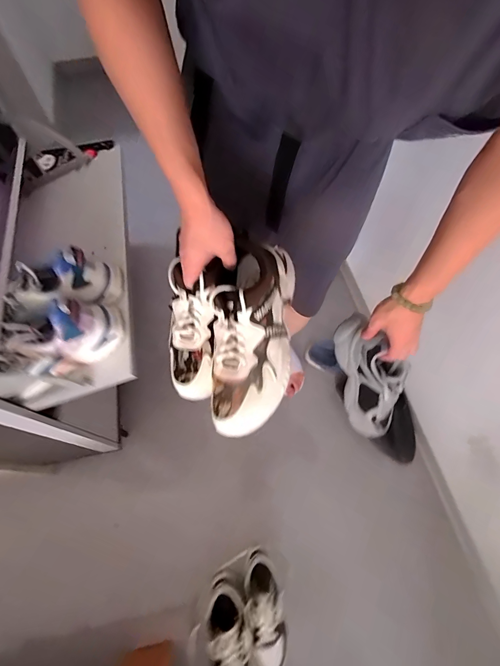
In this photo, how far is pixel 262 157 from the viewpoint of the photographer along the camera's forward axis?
1.785ft

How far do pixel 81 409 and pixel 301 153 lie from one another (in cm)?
81.5

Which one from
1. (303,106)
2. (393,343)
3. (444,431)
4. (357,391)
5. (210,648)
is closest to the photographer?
(303,106)

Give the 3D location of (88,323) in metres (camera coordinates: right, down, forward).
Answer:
(-0.268, -0.016, 0.561)

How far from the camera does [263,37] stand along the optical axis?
1.217 ft

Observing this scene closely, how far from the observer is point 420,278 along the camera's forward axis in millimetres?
520

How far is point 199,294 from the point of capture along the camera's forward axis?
504 millimetres

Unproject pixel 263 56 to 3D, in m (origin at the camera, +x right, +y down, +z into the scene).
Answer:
(0.016, -0.321, 0.393)

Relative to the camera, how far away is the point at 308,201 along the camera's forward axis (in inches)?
23.69

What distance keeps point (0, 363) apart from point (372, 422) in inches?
27.93

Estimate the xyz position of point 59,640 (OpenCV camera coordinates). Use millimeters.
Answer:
(-833, 1349, 1481)

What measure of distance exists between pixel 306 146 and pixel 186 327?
0.33 m

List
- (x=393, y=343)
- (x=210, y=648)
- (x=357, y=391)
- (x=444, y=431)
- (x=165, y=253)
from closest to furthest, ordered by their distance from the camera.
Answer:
(x=393, y=343)
(x=357, y=391)
(x=210, y=648)
(x=444, y=431)
(x=165, y=253)

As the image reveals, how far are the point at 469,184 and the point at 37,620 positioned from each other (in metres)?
2.20

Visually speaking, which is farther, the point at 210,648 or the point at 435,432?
the point at 435,432

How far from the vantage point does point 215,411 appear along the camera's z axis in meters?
0.46

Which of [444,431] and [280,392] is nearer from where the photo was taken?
[280,392]

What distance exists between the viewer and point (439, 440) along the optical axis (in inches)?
40.38

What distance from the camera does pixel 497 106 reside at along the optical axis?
287 millimetres

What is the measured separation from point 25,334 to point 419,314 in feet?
2.14

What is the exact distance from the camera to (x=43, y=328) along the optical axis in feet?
1.98

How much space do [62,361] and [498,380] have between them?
1017 millimetres
